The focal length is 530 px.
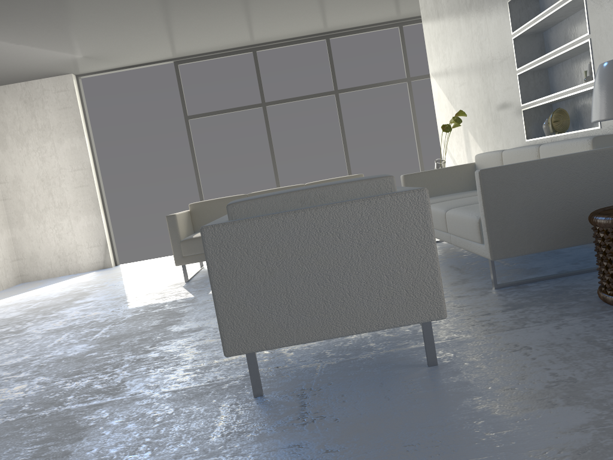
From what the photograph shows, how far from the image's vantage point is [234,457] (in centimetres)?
139

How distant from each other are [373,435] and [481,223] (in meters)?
1.51

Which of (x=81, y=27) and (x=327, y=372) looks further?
(x=81, y=27)

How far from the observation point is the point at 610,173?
98.8 inches

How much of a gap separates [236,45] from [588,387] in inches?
243

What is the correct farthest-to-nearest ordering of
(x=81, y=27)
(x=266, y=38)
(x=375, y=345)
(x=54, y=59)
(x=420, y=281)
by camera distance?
1. (x=266, y=38)
2. (x=54, y=59)
3. (x=81, y=27)
4. (x=375, y=345)
5. (x=420, y=281)

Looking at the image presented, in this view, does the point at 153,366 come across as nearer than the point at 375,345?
No

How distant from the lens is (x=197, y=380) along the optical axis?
80.4 inches

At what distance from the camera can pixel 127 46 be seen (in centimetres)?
596

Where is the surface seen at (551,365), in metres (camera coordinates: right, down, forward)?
(0.75, 0.41, 1.62)

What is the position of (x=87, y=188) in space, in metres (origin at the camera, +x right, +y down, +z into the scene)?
(-2.80, -0.53, 6.80)

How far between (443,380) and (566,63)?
9.04 feet

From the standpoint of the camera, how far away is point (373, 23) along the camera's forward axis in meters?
6.79

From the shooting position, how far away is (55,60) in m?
6.03

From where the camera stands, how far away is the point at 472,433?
1.31 m

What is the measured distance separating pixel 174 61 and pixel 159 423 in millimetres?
5983

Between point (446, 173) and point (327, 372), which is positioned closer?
point (327, 372)

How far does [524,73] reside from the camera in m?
3.76

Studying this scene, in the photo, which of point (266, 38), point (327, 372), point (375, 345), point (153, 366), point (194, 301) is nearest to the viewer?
point (327, 372)

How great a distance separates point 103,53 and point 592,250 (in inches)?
212

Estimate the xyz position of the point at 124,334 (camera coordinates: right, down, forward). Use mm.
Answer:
(-1031, 593, 3012)

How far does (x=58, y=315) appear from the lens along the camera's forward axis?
4.02 meters

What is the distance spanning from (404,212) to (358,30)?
5742 mm
